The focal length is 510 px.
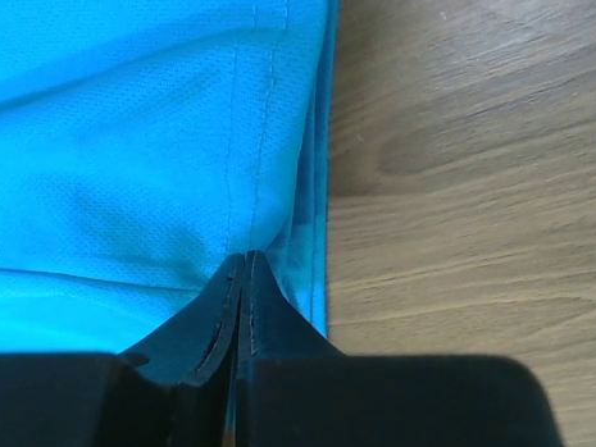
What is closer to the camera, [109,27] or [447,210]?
[109,27]

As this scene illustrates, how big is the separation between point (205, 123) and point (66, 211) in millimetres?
64

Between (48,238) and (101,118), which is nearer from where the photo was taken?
(101,118)

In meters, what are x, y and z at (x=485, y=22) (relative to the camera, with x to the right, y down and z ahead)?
(0.044, -0.047, 0.119)

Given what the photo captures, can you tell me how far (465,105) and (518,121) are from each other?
0.047ft

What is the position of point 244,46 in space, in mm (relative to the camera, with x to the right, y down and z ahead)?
(-13, -44, 124)

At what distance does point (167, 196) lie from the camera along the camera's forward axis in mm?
157

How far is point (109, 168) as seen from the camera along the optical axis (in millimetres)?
152

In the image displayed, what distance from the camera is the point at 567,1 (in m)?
0.114

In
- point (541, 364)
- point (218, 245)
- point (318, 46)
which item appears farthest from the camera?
point (541, 364)

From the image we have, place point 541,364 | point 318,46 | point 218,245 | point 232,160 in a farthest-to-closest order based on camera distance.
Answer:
point 541,364 > point 218,245 > point 232,160 > point 318,46

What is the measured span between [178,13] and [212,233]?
0.069m

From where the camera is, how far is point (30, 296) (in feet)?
0.623

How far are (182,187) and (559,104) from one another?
10.6 centimetres

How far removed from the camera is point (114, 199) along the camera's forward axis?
0.526 ft

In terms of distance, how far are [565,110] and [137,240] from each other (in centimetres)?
13.3

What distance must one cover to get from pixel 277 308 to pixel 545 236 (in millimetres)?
99

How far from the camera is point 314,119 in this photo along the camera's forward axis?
13.7 cm

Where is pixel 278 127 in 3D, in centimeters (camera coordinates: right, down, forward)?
(-0.5, -2.6, 13.4)

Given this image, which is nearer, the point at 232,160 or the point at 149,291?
the point at 232,160

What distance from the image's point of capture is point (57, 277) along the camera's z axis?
7.19 inches

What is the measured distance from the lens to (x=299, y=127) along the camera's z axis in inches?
5.24

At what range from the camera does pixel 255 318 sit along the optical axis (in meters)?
0.095
